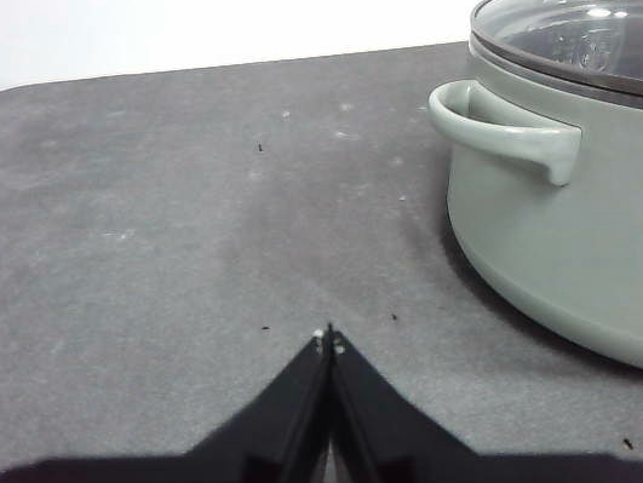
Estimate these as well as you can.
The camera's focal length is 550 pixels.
Estimate the camera's range to the point at (183, 325). Give it in inches.
=> approximately 12.4 inches
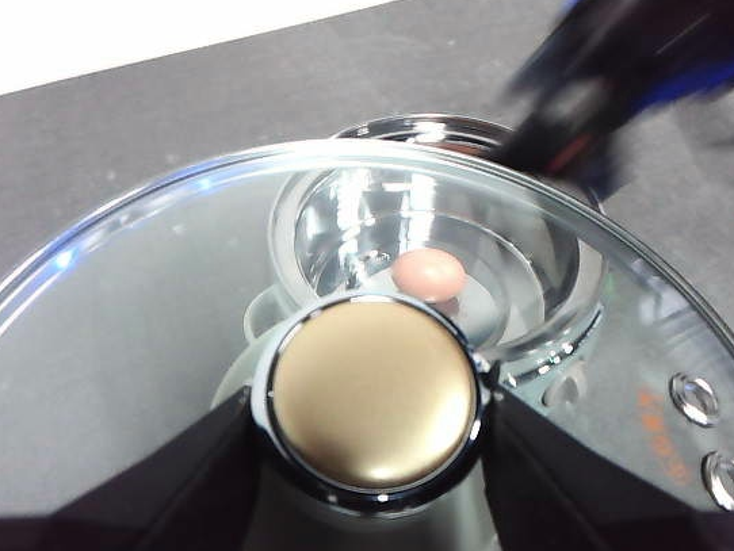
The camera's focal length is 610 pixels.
Estimate the camera's range to the point at (411, 515). Give it in inches.
=> approximately 4.4 inches
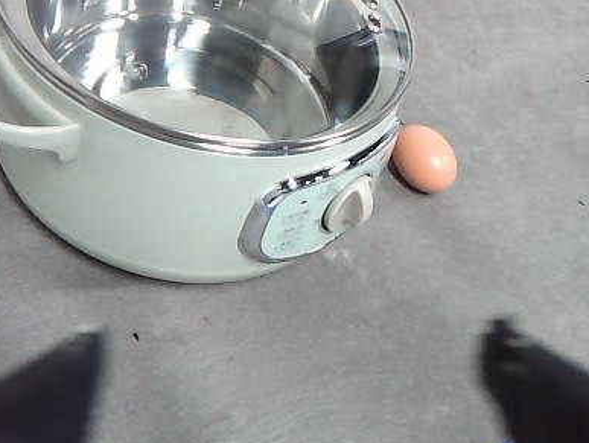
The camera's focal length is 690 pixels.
Estimate the camera's range to the point at (143, 308). Give it in inches.
=> approximately 16.4 inches
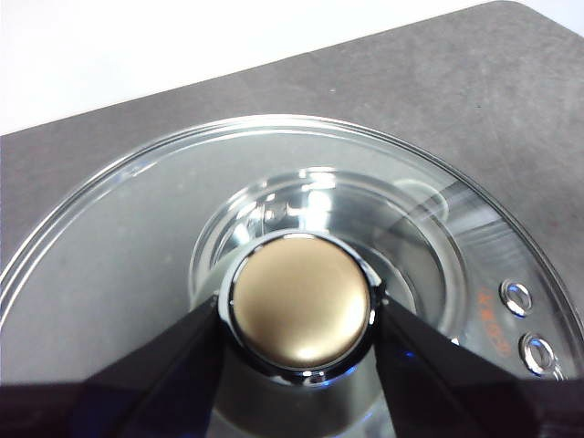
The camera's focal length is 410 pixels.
Estimate the camera's range to the point at (40, 203). Give it in inches.
=> approximately 23.1 inches
